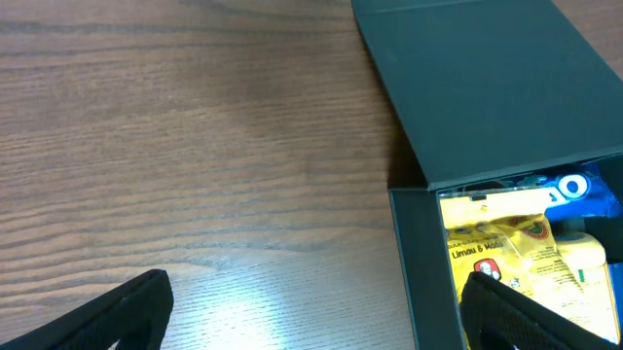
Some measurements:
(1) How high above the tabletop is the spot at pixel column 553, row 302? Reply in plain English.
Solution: It's 85 millimeters up.
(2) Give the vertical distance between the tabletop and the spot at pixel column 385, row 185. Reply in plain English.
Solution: It's 0 millimeters up.
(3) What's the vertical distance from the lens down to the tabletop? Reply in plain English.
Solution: It's 282 millimeters up.
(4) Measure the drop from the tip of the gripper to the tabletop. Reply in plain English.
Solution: I'd estimate 186 millimeters.
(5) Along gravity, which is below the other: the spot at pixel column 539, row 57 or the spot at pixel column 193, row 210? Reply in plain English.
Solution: It's the spot at pixel column 193, row 210.
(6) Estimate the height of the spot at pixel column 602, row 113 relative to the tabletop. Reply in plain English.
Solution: It's 70 millimeters up.
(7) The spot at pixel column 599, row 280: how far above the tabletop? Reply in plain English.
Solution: It's 61 millimeters up.
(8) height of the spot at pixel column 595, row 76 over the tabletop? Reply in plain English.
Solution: It's 54 millimeters up.
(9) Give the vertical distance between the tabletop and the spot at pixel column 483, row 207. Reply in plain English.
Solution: Its height is 51 millimeters.
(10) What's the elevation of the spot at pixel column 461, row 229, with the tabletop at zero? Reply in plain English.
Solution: Its height is 55 millimeters.
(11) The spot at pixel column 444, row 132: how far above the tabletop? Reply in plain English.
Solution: Its height is 67 millimeters.
